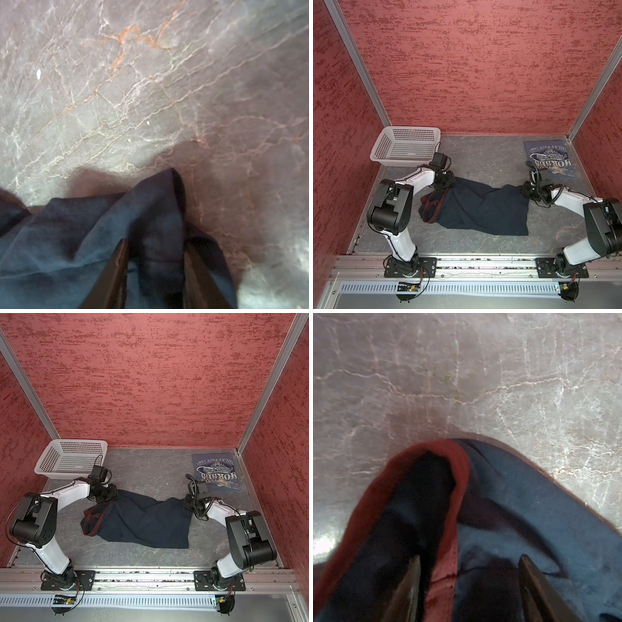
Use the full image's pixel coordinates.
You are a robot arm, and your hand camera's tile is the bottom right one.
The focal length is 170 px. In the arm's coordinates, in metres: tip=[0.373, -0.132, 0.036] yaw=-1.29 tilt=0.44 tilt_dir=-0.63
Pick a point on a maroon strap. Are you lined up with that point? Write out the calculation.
Maroon strap: pixel (373, 505)
Going straight down, the gripper lands at: (453, 537)
Gap right in the picture ≈ -0.046 m
Gap up in the picture ≈ 0.031 m
Picture right, in the arm's axes = (cos(yaw), sin(yaw)) = (cos(-1.29), sin(-1.29)) = (0.277, -0.961)
Picture up, in the arm's axes = (-sin(yaw), cos(yaw)) = (0.961, 0.277)
Move = gap right × picture right + gap up × picture up = -0.046 × (0.277, -0.961) + 0.031 × (0.961, 0.277) = (0.017, 0.053) m
Goal = tip + move = (0.373, -0.132) + (0.017, 0.053) = (0.390, -0.079) m
Distance to move = √(0.017² + 0.053²) = 0.056 m
Lined up (within 0.02 m)? 0.056 ≥ 0.02, so no
